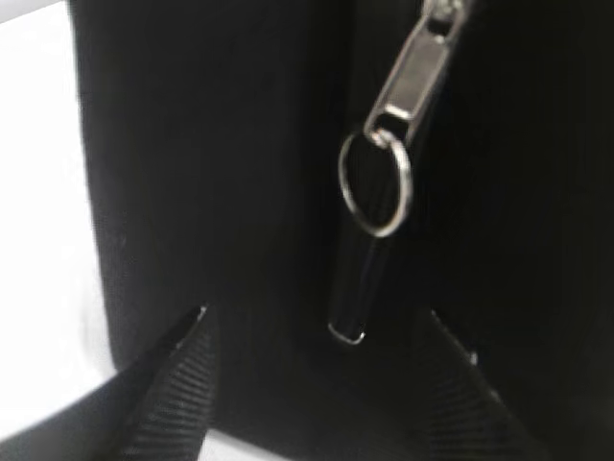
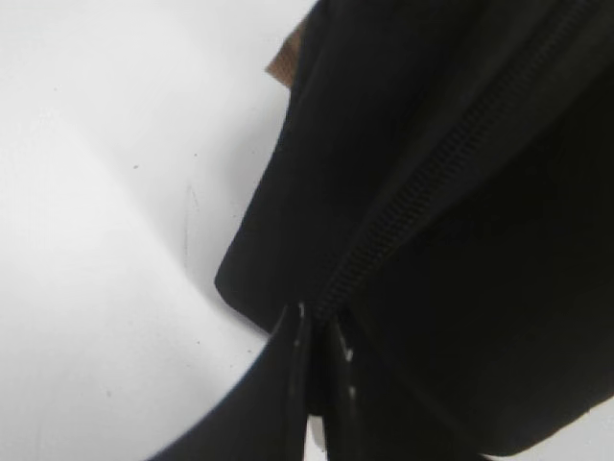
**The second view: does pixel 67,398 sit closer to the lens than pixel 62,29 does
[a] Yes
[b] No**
a

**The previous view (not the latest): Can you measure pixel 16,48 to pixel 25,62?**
1.7 cm.

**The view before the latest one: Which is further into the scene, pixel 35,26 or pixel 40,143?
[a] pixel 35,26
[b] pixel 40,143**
a

